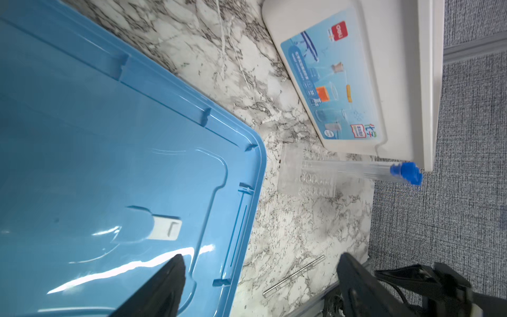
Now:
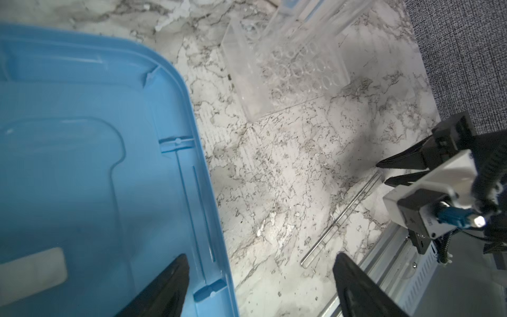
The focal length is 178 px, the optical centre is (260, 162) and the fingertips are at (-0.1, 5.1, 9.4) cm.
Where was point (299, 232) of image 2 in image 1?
[271, 272]
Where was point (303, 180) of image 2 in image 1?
[286, 240]
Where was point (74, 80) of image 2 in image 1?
[221, 135]
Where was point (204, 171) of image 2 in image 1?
[252, 212]
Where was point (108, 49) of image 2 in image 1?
[244, 129]
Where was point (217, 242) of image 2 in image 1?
[238, 256]
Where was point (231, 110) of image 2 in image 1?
[273, 180]
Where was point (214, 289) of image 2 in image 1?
[223, 283]
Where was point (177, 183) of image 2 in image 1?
[236, 211]
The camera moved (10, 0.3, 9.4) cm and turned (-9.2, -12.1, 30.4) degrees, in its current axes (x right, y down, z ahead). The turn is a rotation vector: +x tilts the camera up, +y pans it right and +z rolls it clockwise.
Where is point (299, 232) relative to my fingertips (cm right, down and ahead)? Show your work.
Match in image 1: (271, 272)
Lens distortion: small, but non-square pixels can throw off triangulation
Estimated depth ≈ 19.0 cm
Right of the camera ≈ 4.1 cm
Down from the camera ≈ 7.0 cm
From the fingertips = (right, down, depth) - fingertips = (4.1, 7.0, 19.0) - (-0.1, 5.1, 9.4) = (4.2, 1.9, 9.6) cm
Between the fingers? no
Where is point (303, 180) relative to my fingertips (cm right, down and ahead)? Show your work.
Match in image 1: (286, 240)
Lens distortion: small, but non-square pixels can throw off triangulation
Estimated depth ≈ 20.3 cm
Right of the camera ≈ 4.9 cm
Down from the camera ≈ 1.9 cm
From the fingertips = (right, down, depth) - fingertips = (4.9, 1.9, 20.3) - (-0.1, 5.1, 9.4) = (5.0, -3.2, 10.9) cm
Between the fingers? no
